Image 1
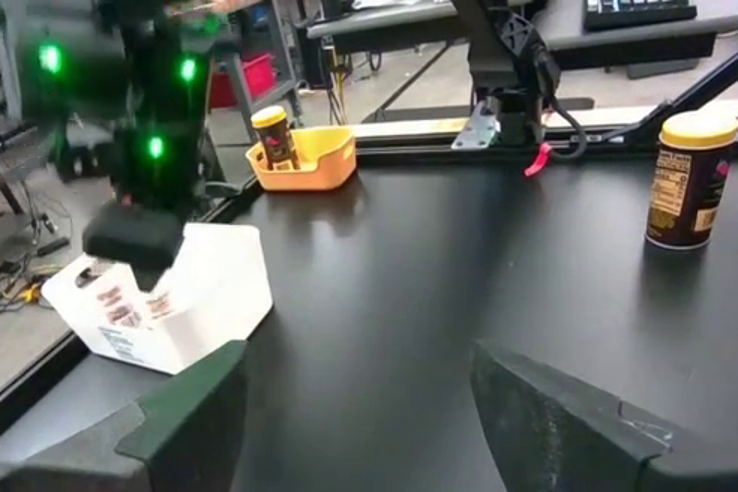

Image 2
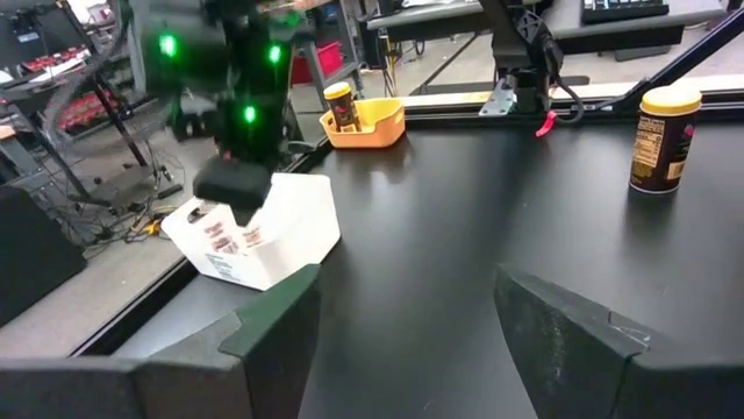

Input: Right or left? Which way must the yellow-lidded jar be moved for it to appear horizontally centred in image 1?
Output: left
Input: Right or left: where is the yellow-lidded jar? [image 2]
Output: right
